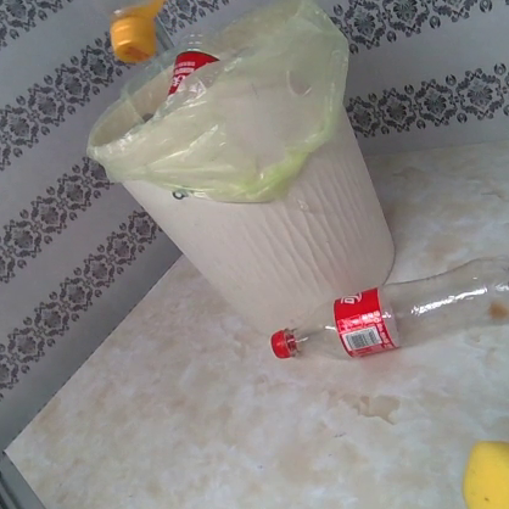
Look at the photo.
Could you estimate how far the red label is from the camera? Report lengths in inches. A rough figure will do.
18
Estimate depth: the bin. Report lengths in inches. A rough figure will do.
18
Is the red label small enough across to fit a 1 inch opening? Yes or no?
no
